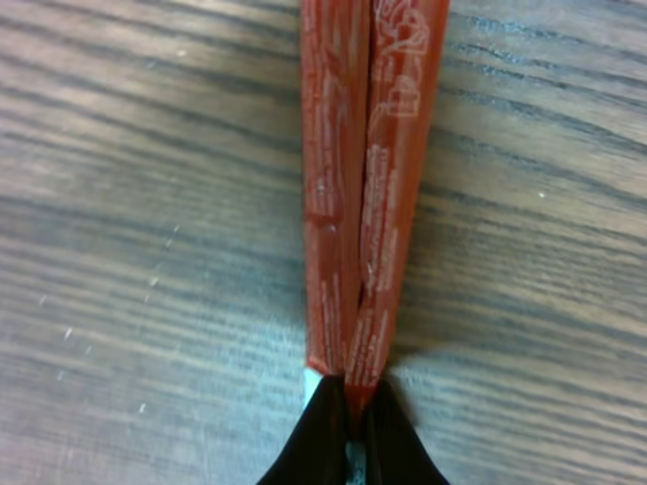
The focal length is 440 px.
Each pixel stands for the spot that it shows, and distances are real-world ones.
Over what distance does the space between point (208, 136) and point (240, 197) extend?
0.046 ft

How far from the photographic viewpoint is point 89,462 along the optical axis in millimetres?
128

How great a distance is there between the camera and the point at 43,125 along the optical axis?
0.098 metres

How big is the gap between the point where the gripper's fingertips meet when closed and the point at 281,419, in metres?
0.029

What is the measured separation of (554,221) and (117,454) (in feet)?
0.420

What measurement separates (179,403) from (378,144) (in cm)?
8.4

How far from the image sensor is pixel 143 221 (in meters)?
0.102

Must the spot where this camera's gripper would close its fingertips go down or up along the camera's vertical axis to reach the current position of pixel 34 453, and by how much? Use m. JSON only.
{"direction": "down", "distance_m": 0.025}

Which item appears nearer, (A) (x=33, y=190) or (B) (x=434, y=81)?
(B) (x=434, y=81)

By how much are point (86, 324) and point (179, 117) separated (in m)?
0.057

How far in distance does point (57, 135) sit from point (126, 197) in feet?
0.062

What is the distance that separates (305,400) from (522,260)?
0.206ft

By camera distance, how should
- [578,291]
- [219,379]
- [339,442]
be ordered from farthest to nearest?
[219,379], [578,291], [339,442]

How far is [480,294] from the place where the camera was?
0.095 meters

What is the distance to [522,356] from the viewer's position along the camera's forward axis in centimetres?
9.8

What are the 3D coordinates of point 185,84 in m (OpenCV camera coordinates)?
(-0.028, -0.032, 0.091)

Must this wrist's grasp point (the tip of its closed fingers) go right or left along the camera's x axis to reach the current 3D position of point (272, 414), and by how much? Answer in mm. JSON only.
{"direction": "left", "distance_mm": 21}

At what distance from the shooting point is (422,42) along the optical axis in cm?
7.9

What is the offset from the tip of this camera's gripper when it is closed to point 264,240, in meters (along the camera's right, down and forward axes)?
(-0.021, -0.035, 0.004)

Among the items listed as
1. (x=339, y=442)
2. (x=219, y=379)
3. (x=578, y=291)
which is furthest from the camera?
(x=219, y=379)

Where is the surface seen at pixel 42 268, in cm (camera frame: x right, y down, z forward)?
(-6.6, 0.6, 10.9)

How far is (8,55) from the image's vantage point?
9.4 centimetres

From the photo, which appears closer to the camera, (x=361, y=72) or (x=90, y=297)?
(x=361, y=72)

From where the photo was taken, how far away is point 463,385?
10.3 centimetres

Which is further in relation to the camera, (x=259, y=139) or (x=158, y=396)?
(x=158, y=396)

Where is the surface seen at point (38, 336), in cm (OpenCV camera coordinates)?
(-7.1, 2.4, 11.6)

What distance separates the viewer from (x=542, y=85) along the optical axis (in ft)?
0.264
